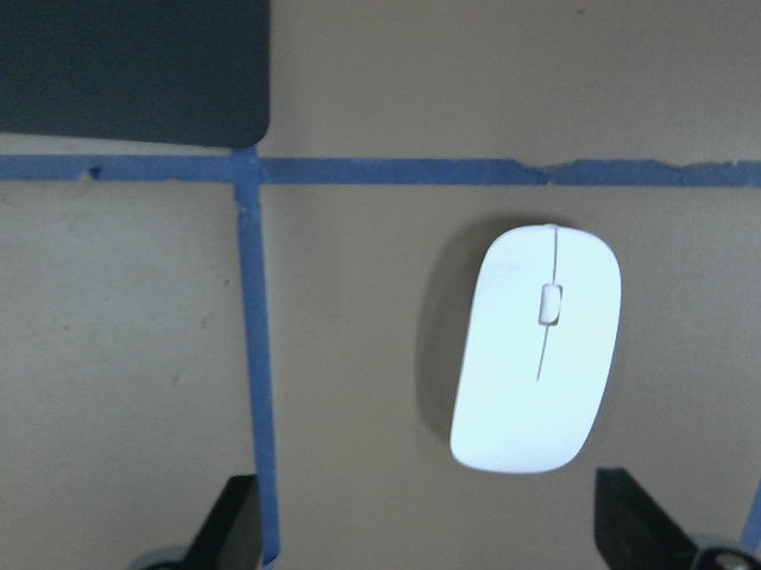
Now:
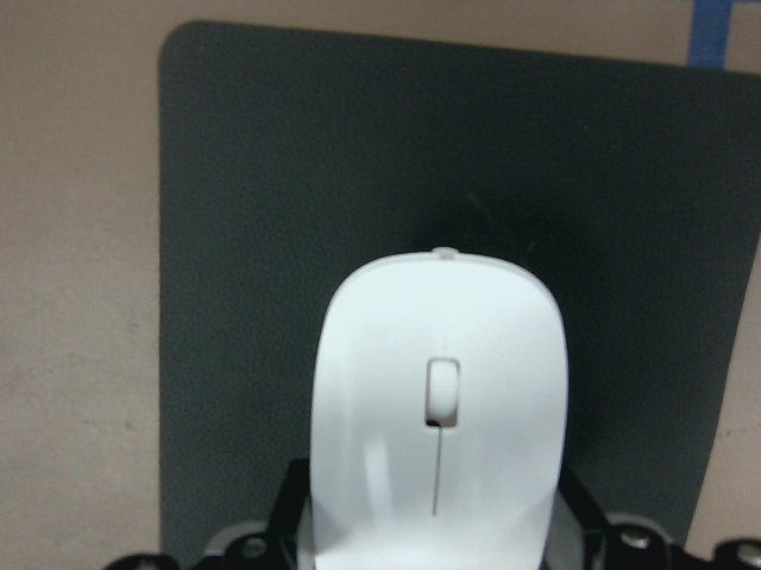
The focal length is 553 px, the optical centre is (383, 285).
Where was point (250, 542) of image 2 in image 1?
on the gripper
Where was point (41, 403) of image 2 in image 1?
out of view
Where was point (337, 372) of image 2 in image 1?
moved
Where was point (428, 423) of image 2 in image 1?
moved
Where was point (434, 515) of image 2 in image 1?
moved
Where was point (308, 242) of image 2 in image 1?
out of view
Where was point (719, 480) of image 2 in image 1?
out of view
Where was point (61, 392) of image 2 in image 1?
out of view
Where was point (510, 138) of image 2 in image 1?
out of view
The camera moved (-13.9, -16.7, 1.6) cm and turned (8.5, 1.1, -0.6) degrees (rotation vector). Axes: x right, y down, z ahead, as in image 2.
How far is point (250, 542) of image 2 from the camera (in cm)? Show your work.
Match in image 1: it moves with the camera, so can't triangulate
Depth ≈ 11.0 cm
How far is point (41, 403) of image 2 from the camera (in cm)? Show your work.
Match in image 1: out of view, so can't triangulate
Depth ≈ 16.6 cm
